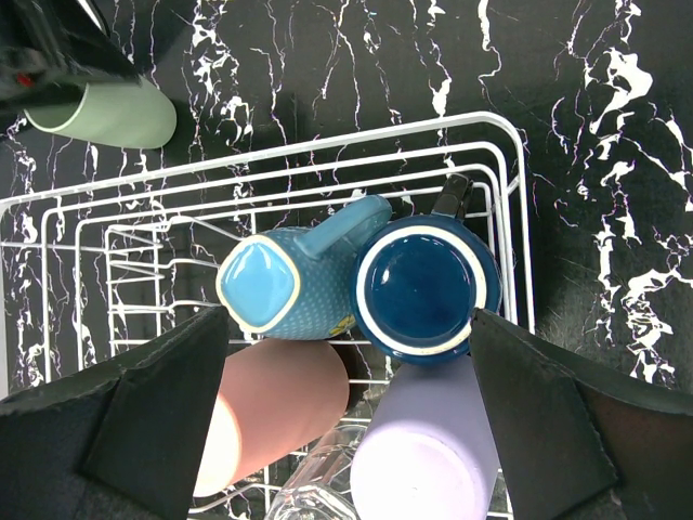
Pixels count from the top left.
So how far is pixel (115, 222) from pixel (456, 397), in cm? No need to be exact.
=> 39 centimetres
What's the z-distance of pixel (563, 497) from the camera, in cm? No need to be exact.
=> 8 centimetres
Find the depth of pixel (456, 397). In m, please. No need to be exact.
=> 0.21 metres
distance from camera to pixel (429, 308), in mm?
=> 228 millimetres
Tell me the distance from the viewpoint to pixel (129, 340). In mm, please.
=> 423 millimetres
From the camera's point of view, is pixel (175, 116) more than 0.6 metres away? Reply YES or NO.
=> NO
